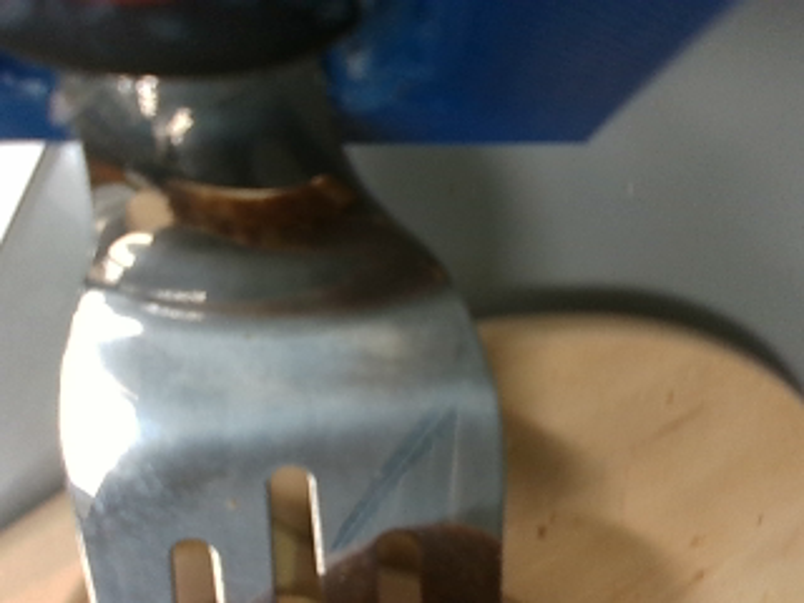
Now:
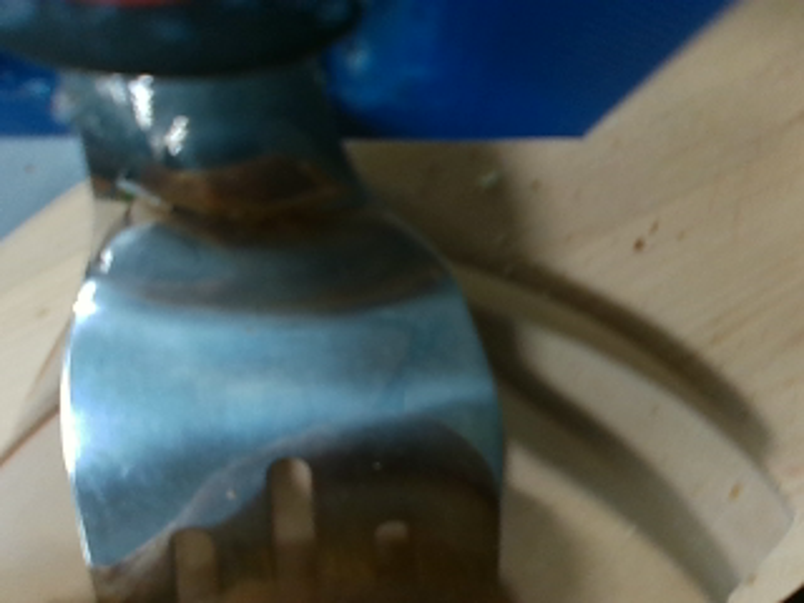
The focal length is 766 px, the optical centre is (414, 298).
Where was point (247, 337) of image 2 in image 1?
moved
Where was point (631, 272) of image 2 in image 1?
[536, 560]
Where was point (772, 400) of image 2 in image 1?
out of view
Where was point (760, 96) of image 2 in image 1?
[631, 416]
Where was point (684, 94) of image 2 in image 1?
[568, 419]
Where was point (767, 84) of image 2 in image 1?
[636, 407]
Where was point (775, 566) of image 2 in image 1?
out of view
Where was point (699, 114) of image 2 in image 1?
[582, 433]
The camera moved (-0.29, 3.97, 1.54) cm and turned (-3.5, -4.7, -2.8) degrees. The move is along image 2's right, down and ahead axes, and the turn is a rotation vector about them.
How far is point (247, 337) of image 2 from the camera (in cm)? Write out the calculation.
Same point in image 1: it moved, so can't triangulate
Depth by eye ≈ 7.5 cm
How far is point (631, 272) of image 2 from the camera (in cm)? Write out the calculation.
Same point in image 1: (536, 560)
Lens distortion: small
Without the rotation = (536, 560) rotated by (3.5, 4.7, 2.8) degrees = (587, 520)
Parallax in y = 520 − 272 = 248 px
Pixels from centre = 520 − 298 = 222 px
Depth = (focal length × move down − pixels from centre × move ahead) ÷ parallax = (766 × 3.97 − 222 × 1.54) ÷ 248 = (3041.02 − 341.88) ÷ 248 = 2699.14 ÷ 248 = 10.9 cm
